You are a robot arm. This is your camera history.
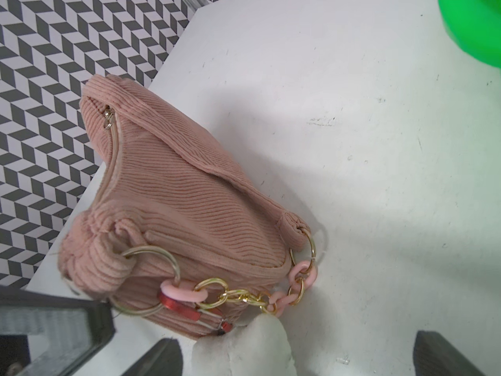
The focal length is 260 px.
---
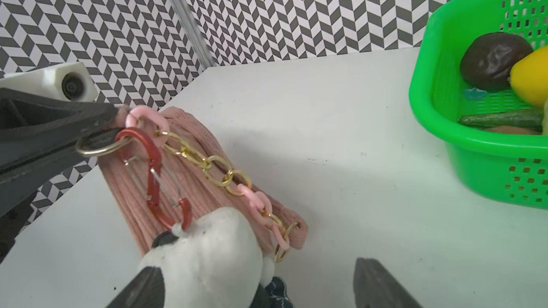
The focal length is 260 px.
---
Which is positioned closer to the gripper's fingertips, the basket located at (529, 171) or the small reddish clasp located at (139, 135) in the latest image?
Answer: small reddish clasp
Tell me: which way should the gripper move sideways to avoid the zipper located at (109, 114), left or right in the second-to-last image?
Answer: right
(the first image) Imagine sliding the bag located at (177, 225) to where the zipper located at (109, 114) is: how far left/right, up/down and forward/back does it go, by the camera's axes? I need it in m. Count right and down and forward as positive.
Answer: [-0.07, -0.07, 0.05]
